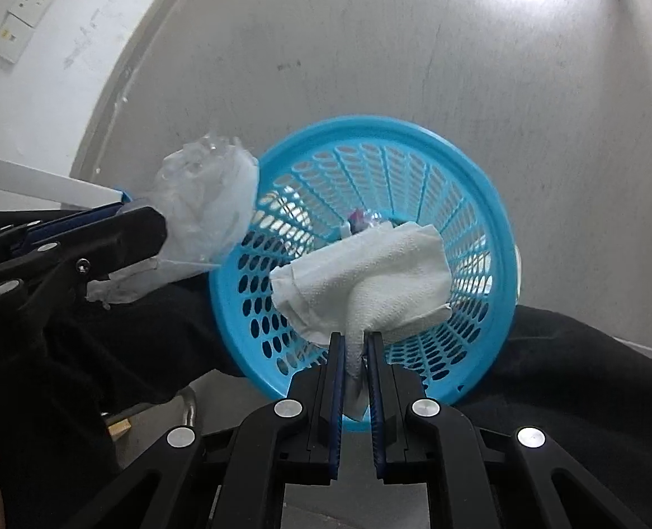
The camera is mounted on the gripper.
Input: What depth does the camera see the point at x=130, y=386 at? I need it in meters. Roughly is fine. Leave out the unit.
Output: 0.22
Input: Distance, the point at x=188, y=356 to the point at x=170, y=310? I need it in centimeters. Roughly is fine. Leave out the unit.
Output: 5
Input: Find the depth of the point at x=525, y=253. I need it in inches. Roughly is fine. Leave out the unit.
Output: 19
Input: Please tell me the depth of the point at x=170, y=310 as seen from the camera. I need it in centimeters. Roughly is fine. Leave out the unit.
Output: 27
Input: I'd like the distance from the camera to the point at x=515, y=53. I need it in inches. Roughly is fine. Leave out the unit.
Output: 19
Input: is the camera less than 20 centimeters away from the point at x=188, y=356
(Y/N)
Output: N
